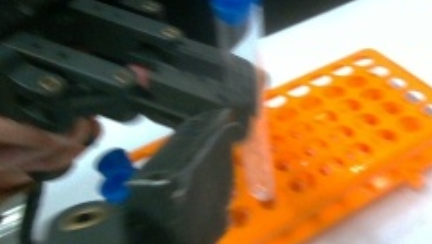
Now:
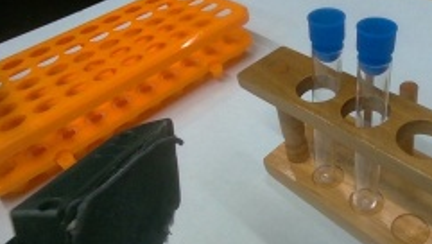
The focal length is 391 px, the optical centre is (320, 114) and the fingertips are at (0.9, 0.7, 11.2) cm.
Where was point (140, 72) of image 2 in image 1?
[343, 185]
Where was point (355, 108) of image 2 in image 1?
out of view
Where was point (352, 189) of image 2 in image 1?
out of view
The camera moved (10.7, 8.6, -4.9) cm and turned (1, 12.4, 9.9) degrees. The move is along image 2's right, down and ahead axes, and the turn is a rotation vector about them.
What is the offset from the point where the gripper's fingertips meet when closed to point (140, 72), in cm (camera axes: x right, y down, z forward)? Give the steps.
Same point in image 1: (343, 185)
Lens distortion: small
With the camera's turn undone = (343, 185) rotated by (-1, -12.4, -9.9) degrees = (271, 195)
Disparity in x = 271 - 140 = 131 px
Pixels from centre = 271 - 320 = -49 px
Depth = (focal length * move right - pixels from centre * move ahead) / disparity = (391 * 10.7 - (-49) * (-4.9)) / 131 = (4183.7 - 240.1) / 131 = 3943.6 / 131 = 30.1 cm
Right of the camera = (x - centre x) * depth / focal length = (140 - 320) * 30.1 / 391 = -13.9 cm
Down from the camera = (y - centre y) * depth / focal length = (72 - 114) * 30.1 / 391 = -3.2 cm
From the fingertips = (right, down, depth) - fingertips = (-13.9, -3.2, 30.1) - (0.9, 0.7, 11.2) = (-14.8, -3.9, 18.9) cm
Between the fingers? no
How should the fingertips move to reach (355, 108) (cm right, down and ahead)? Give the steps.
Same point in image 1: out of view, so can't triangulate
Depth ≈ 17.7 cm
Right of the camera = (x - centre x) * depth / focal length = (355 - 320) * 17.7 / 391 = 1.6 cm
Down from the camera = (y - centre y) * depth / focal length = (108 - 114) * 17.7 / 391 = -0.3 cm
From the fingertips = (right, down, depth) - fingertips = (1.6, -0.3, 17.7) - (0.9, 0.7, 11.2) = (0.7, -1.0, 6.5) cm
Between the fingers? no
